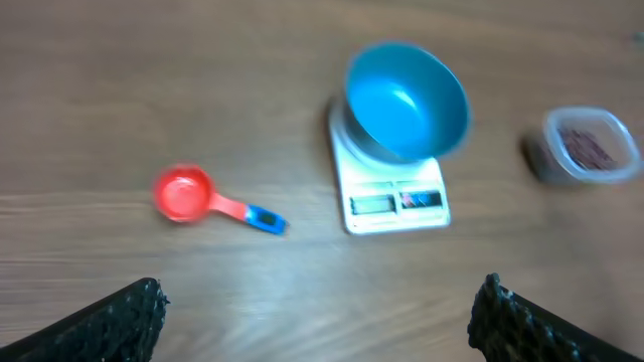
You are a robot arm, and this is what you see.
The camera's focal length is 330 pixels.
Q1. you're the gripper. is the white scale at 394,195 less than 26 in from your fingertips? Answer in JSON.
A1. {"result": true}

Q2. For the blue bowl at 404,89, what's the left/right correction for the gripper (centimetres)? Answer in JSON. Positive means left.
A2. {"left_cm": -11.7}

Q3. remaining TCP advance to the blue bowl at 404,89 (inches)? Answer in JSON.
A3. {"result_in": 16.3}

